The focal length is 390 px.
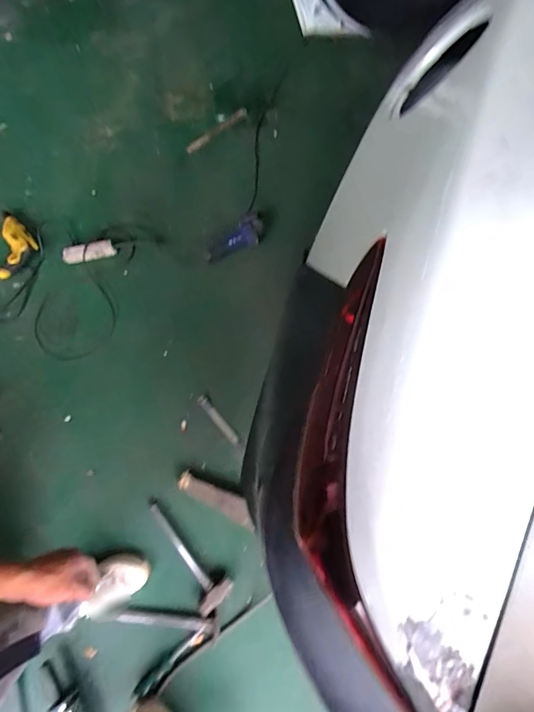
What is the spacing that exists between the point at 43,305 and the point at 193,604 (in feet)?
3.765

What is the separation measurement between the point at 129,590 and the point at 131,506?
217mm

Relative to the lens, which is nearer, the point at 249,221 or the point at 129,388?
the point at 129,388

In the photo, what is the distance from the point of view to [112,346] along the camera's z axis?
1.387m

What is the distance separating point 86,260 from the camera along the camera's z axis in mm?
1524

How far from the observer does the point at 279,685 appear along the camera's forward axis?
110.2 centimetres

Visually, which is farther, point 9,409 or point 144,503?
point 9,409

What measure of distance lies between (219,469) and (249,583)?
0.328 metres

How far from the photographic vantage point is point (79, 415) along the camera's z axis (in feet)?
4.403

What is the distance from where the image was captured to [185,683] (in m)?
1.112

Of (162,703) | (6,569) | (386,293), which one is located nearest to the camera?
(386,293)

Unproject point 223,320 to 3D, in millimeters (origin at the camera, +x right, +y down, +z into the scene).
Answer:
(-140, -120, 1257)

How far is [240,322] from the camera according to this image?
1.233 m

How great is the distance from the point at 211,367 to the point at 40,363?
64.1cm

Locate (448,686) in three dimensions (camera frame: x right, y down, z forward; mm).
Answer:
(113, 206, 263)

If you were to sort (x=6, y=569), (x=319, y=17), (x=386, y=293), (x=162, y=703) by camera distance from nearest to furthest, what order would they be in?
1. (x=386, y=293)
2. (x=6, y=569)
3. (x=162, y=703)
4. (x=319, y=17)

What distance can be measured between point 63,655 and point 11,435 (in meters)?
0.662

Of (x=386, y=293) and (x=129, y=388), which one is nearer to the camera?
(x=386, y=293)

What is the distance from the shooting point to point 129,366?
1.371 m

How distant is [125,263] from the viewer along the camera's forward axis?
153.7cm

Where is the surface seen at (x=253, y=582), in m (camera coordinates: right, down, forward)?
(-0.040, 0.652, 1.190)

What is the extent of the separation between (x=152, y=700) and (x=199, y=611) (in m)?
0.238

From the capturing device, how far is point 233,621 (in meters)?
1.158
